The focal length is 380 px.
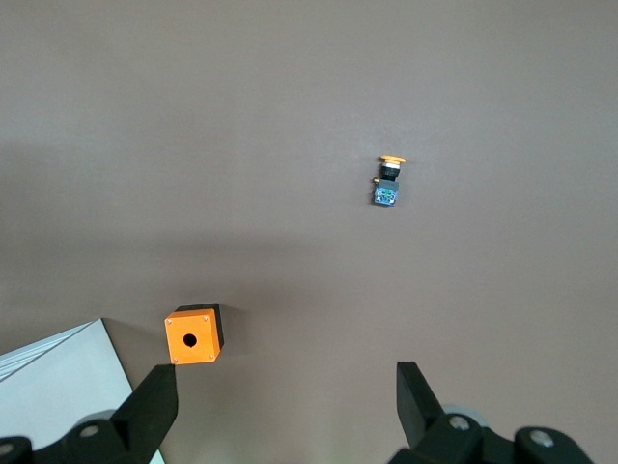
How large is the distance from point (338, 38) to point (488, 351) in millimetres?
578

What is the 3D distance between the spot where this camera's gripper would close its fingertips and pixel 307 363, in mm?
521

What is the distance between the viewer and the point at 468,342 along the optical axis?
0.644 meters

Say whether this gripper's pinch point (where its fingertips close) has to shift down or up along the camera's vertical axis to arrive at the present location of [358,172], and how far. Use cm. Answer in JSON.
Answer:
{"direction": "up", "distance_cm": 15.9}

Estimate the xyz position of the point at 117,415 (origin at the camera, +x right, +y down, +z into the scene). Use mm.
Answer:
(-60, 56, 115)

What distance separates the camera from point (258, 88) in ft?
1.950

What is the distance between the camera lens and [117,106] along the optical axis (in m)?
0.604

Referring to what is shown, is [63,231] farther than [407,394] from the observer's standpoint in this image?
Yes

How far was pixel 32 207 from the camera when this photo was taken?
0.628m

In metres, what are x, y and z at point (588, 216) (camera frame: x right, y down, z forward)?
(0.457, -0.029, 0.610)

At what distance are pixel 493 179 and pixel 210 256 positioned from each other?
1.592 feet

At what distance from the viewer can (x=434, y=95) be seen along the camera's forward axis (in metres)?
0.589

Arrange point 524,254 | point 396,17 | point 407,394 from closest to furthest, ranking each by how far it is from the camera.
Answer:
point 407,394 → point 396,17 → point 524,254

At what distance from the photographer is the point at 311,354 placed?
65.3 centimetres

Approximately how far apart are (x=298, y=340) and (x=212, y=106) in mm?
417

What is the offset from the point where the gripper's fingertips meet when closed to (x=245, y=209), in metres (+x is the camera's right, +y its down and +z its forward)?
(-0.098, -0.100, 0.458)

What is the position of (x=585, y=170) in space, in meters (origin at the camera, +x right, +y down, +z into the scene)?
(0.445, -0.102, 0.600)

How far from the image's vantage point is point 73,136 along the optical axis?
24.06 inches

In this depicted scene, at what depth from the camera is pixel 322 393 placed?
66.3 centimetres

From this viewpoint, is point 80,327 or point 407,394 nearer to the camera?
point 407,394

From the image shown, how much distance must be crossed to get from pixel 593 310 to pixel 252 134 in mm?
647

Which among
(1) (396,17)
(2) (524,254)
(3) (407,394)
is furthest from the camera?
(2) (524,254)

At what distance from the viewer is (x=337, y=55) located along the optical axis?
23.01 inches

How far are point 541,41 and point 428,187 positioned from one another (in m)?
0.281

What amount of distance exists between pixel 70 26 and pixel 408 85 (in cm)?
54.5

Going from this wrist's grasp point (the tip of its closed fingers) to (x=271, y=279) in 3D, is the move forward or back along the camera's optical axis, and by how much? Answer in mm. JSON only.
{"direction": "forward", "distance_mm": 473}
